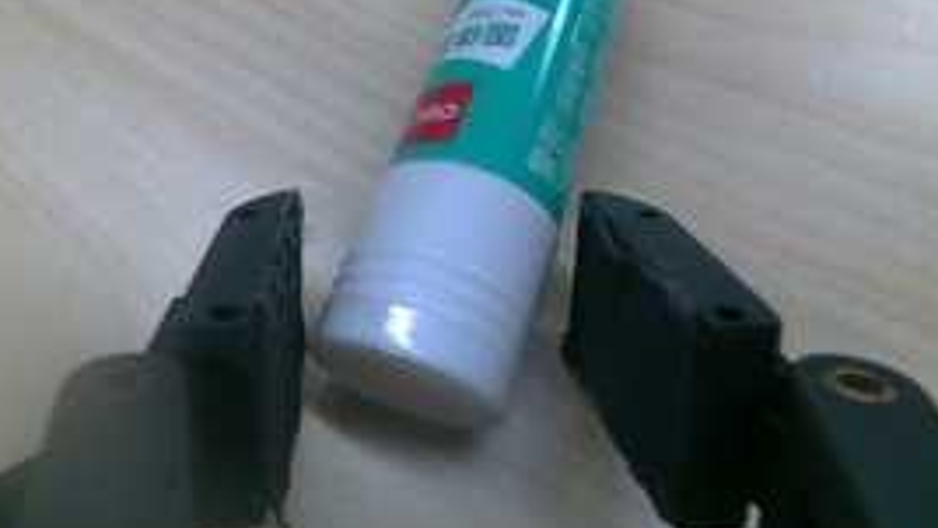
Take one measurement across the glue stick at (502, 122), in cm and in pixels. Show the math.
Actual size ≈ 2.2 cm
Edge pixels: (422, 97), (578, 147)
Size in the image = √((578 − 422)² + (147 − 97)²) = 164 px
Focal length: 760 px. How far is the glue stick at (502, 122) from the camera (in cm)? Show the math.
Distance = focal length × actual size / size in the image = 760 × 2.2 / 164 = 10.2 cm
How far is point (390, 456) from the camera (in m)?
0.102
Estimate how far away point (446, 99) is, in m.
0.101
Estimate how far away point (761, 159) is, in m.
0.123
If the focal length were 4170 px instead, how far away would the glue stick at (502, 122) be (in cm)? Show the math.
Distance = focal length × actual size / size in the image = 4170 × 2.2 / 164 = 55.9 cm
